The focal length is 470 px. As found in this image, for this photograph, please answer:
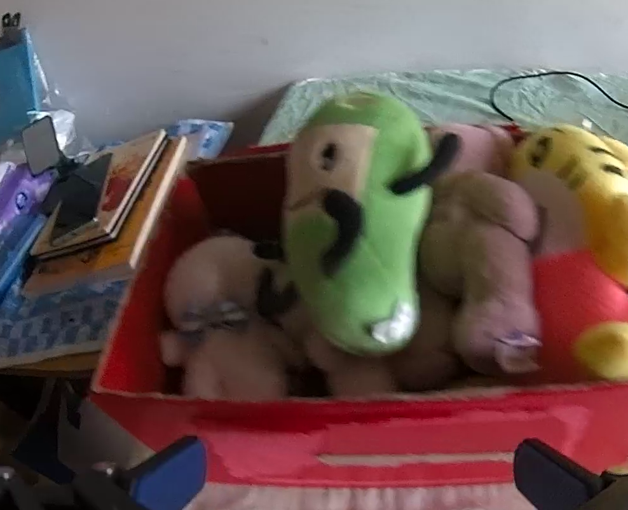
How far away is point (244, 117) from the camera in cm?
75.0

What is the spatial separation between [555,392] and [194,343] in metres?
0.196

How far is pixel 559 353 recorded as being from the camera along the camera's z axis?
183 mm

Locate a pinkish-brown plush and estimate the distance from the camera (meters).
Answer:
[484, 247], 0.214 meters

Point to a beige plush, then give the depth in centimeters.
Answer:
(217, 311), 26.6 centimeters

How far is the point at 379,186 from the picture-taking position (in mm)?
202

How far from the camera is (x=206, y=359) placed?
26.2cm

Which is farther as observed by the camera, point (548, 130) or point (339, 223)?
point (548, 130)

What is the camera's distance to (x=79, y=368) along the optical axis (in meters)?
0.423

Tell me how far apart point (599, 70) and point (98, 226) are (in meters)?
0.697

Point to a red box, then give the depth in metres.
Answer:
[414, 438], 0.197 metres

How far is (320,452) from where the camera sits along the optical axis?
219 mm

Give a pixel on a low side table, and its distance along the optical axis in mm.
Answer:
[0,336], 472 mm

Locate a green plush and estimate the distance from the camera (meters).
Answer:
(363, 234), 0.197 meters

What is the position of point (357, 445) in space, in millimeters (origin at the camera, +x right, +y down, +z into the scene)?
(19, 88, 206)

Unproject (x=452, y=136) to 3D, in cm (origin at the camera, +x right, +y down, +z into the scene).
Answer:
(5.9, -5.4, 19.9)

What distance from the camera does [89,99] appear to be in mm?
744

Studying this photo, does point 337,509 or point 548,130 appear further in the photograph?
point 337,509

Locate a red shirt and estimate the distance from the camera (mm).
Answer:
[578, 304], 193 mm

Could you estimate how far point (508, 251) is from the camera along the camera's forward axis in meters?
0.211

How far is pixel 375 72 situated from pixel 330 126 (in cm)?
49.2

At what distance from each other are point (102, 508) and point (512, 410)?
15.6 centimetres

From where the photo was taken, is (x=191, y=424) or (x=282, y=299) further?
(x=282, y=299)
